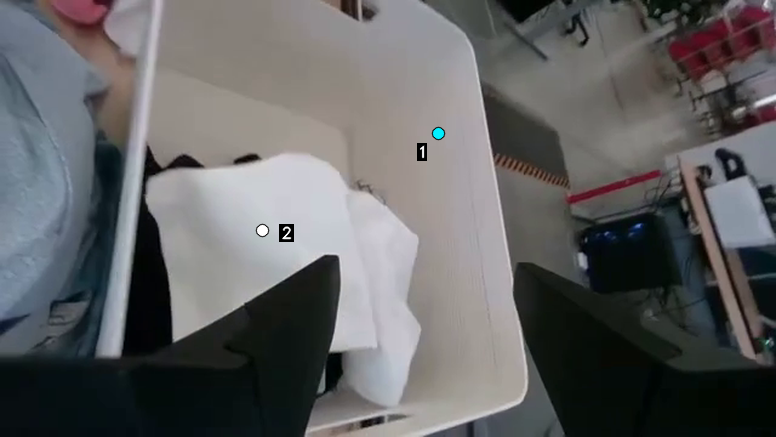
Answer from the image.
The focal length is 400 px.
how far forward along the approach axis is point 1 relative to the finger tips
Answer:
Roughly 34.8 cm
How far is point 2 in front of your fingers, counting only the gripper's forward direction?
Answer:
Roughly 13.2 cm
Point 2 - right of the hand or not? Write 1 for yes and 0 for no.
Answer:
0
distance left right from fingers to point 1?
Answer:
4.8 cm right
